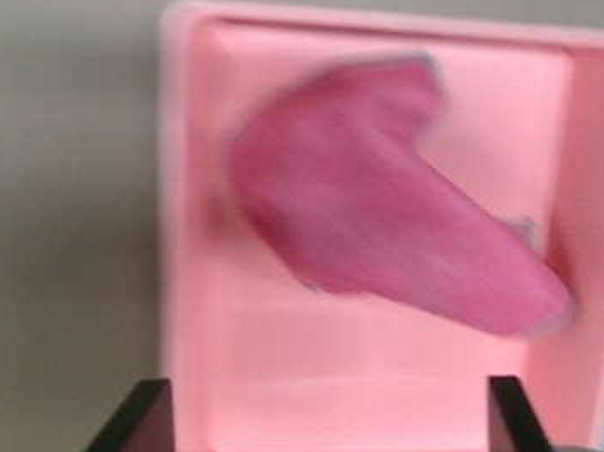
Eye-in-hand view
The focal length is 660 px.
| the cloth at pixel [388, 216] sideways distance from gripper | 2 cm right |
